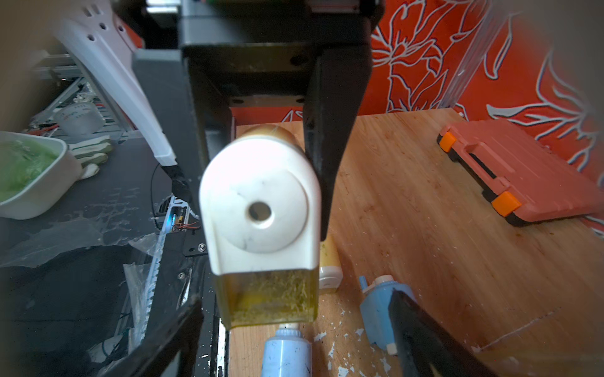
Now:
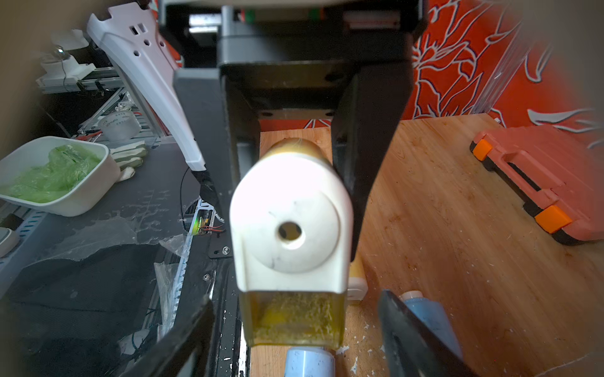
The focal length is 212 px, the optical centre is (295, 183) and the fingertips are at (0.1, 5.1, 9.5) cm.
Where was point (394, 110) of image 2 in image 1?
[355, 93]
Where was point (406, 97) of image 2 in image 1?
[365, 80]
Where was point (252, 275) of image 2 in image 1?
[225, 257]
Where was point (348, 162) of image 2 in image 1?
[315, 144]
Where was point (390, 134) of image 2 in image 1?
[353, 115]
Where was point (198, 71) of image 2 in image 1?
[158, 52]
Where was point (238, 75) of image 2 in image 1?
[203, 58]
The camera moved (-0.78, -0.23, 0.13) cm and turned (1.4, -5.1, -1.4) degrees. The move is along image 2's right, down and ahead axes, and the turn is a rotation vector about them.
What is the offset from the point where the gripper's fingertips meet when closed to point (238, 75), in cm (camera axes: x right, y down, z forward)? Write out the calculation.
Same point in image 1: (203, 58)
Lens distortion: small
Corrected for the turn = (203, 58) rotated by (-1.4, 5.1, 1.4) degrees = (229, 67)
Parallax in x = 229 - 238 = -9 px, too small to triangulate
Depth by eye: about 8.0 cm
Right of the camera: about -2.1 cm
Down from the camera: about -3.8 cm
From the fingertips = (right, down, depth) - fingertips = (-2.1, -3.8, 8.0) - (0.1, 5.1, 9.5) = (-2.2, -8.9, -1.5) cm
Would the fingertips close on that exact spot? no
